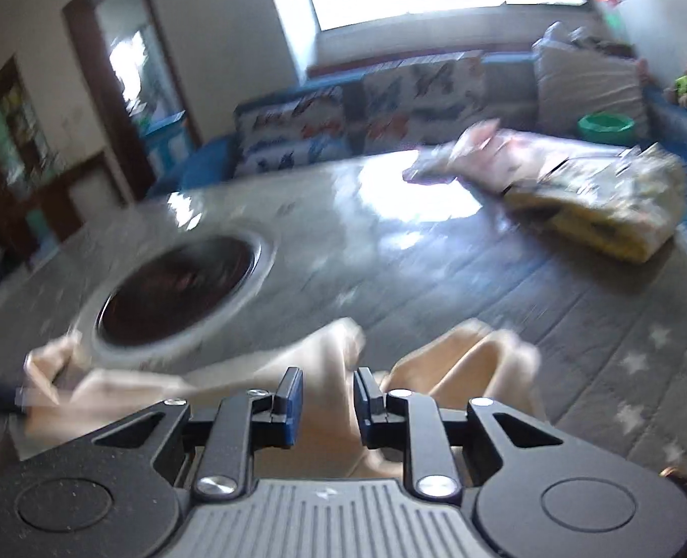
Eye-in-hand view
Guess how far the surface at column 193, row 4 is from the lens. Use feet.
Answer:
5.5
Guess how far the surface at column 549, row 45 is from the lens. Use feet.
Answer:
4.5
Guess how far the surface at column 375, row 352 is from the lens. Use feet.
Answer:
0.9
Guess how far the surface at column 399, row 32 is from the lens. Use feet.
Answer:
6.9
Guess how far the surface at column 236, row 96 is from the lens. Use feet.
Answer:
6.6
